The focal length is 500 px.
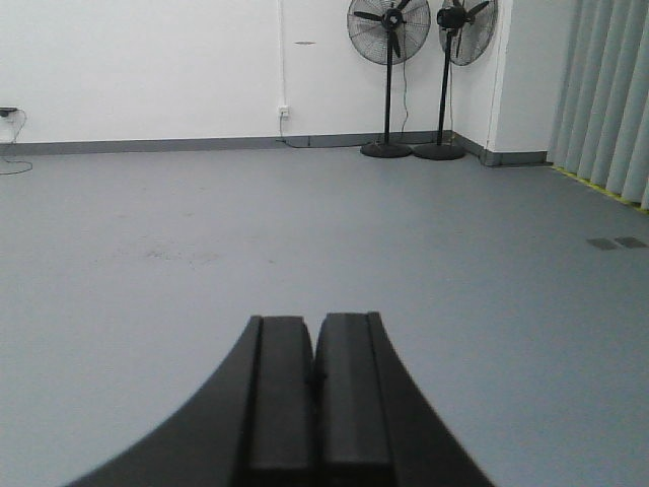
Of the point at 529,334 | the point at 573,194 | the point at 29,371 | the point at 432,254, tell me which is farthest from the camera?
the point at 573,194

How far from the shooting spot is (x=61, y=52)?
369.8 cm

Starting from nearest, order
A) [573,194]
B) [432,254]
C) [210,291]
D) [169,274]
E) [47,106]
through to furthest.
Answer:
[210,291] < [169,274] < [432,254] < [573,194] < [47,106]

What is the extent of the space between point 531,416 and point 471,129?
286.6 cm

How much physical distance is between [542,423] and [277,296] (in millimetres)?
977

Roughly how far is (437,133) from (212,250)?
228.4 cm

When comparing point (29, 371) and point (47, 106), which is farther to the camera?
point (47, 106)

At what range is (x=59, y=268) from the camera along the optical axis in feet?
7.115

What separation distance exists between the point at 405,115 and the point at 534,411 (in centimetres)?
310.9

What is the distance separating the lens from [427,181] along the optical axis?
3.273m

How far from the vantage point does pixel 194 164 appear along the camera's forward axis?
3.656 meters

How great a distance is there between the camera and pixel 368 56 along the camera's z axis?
3.890 metres

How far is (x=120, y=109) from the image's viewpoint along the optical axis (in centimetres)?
389.0

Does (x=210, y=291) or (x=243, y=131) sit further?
(x=243, y=131)

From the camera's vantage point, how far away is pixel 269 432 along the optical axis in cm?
9.7

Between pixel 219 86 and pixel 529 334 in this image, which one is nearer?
pixel 529 334

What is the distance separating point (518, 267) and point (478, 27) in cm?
213.8

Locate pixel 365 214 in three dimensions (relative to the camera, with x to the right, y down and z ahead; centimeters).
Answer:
(28.6, -3.4, 273.0)

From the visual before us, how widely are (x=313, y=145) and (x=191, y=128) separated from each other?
99.8 centimetres

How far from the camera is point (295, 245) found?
236.3cm

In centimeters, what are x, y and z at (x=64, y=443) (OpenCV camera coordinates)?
(-62.5, 56.1, 126.6)

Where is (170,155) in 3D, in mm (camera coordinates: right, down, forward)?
(-1108, -506, 3905)

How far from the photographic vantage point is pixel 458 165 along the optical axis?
360.3cm
